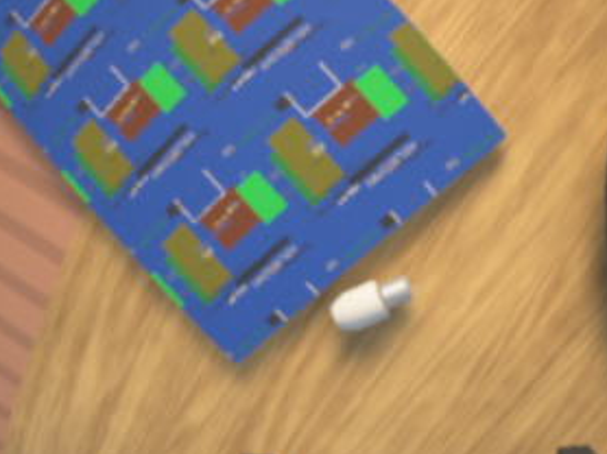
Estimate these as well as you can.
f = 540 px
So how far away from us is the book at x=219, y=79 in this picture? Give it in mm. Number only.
224
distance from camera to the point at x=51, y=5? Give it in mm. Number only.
228
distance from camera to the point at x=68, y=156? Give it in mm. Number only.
239
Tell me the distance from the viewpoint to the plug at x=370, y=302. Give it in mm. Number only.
224
